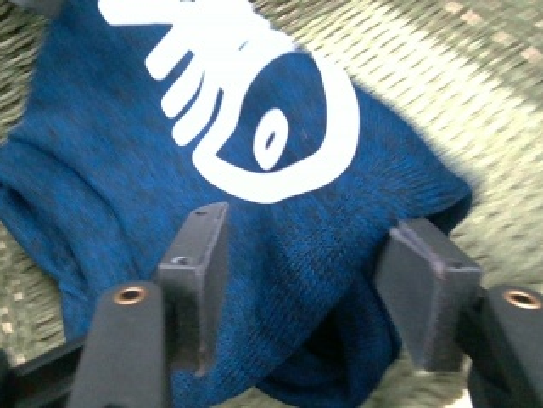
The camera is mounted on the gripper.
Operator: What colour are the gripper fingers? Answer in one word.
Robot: Black
Operator: What is the depth value of point [194, 237]? Give it in inches. A rough figure will do.
Robot: Approx. 3 inches
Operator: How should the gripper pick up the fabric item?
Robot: Pinch a raised fold gently and lift slowly.
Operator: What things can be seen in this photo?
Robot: A piece of fabric with a fish skeleton print lies on a woven surface, with two gripper fingers in front.
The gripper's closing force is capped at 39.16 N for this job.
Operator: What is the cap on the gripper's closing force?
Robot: 39.16 N
Operator: Give the depth of point [516, 116] relative to the camera. Give it in inches. A rough figure will do.
Robot: Approx. 10 inches
Operator: Report the depth value at the cloth at [117, 170]. Give it in inches. A rough figure will do.
Robot: Approx. 6 inches
